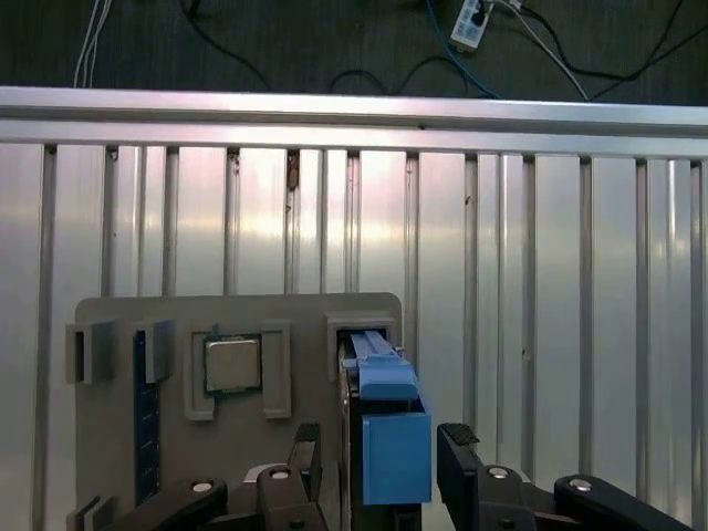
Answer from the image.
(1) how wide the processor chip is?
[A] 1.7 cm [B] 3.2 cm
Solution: B
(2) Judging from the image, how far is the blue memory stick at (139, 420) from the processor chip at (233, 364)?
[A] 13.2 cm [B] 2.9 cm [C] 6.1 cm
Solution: C
